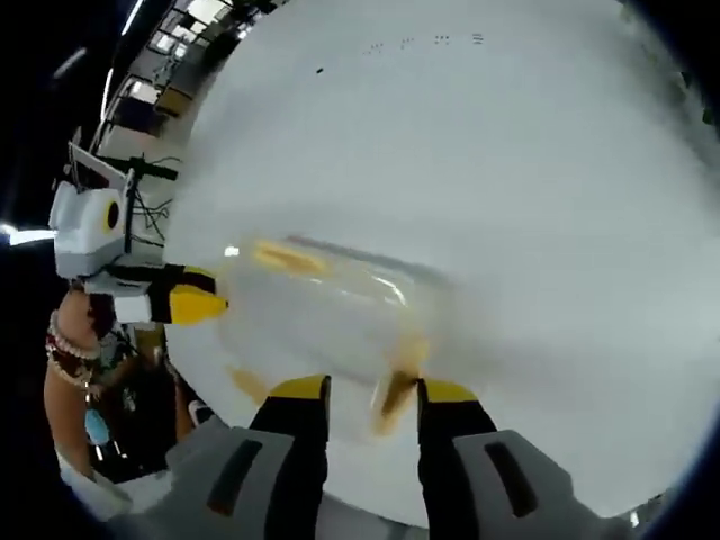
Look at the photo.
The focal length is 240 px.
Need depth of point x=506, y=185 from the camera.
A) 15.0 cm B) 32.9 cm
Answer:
A)
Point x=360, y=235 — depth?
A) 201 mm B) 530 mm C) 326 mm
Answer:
A)
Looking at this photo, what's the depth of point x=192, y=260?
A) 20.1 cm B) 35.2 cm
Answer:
B)
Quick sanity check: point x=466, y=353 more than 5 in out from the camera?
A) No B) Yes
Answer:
B)
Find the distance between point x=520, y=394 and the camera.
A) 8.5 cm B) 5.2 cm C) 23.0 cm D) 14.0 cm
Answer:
D)
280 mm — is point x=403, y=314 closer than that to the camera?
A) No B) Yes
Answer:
B)
